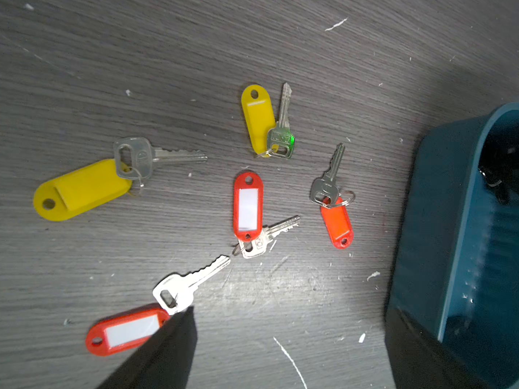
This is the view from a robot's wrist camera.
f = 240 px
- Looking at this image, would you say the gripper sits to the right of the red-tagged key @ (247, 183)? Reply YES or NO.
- YES
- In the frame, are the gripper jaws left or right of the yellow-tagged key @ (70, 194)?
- right
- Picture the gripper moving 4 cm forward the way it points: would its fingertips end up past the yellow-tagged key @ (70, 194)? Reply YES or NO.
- NO
